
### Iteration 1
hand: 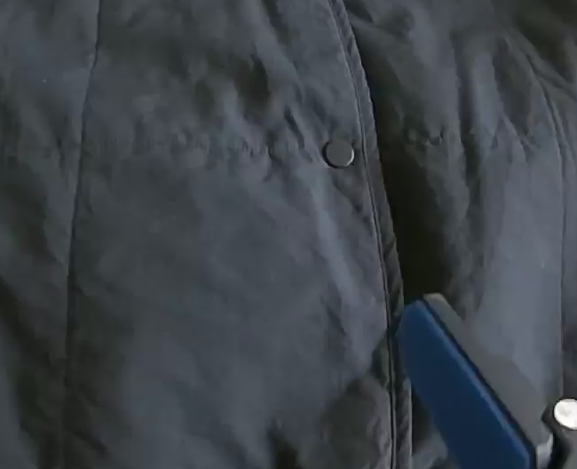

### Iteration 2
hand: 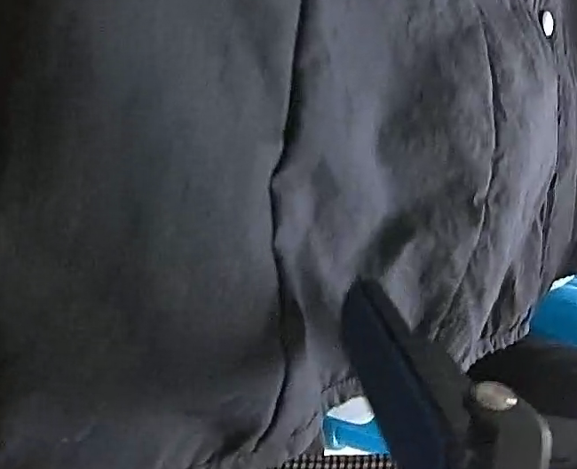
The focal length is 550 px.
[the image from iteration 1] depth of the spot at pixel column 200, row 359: 21.9cm
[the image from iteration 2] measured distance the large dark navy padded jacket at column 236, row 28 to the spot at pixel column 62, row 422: 8.3cm

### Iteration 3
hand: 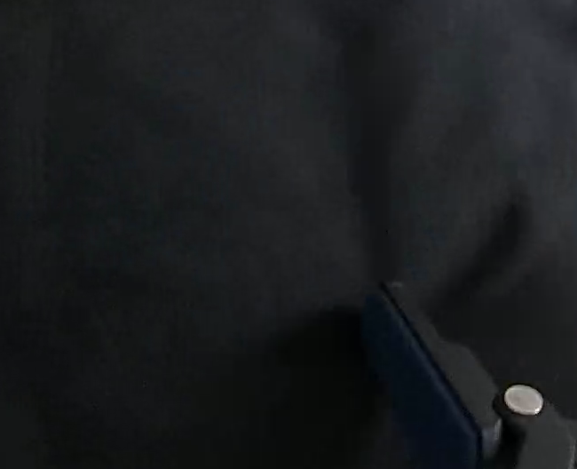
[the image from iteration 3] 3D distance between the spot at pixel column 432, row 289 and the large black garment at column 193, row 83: 8.2cm

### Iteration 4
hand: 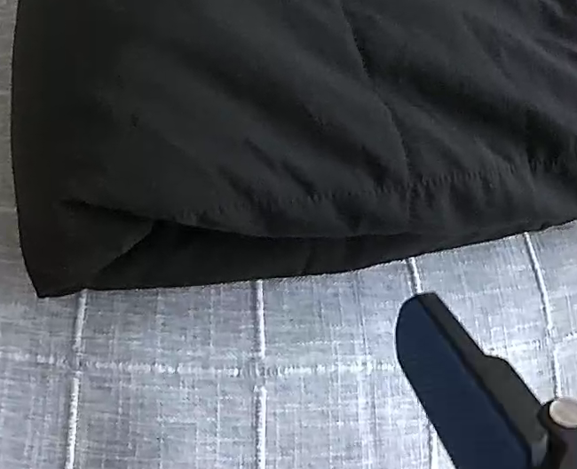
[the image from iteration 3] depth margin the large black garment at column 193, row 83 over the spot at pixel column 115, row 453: 3.7cm
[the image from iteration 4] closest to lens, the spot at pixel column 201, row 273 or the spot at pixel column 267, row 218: the spot at pixel column 267, row 218
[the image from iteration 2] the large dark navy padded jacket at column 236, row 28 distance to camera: 10.1cm
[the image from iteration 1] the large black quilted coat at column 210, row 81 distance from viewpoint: 27.5cm
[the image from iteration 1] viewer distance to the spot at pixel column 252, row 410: 21.4cm
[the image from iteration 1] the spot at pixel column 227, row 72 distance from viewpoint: 27.8cm
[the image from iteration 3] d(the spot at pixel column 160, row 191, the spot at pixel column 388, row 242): 5.7cm
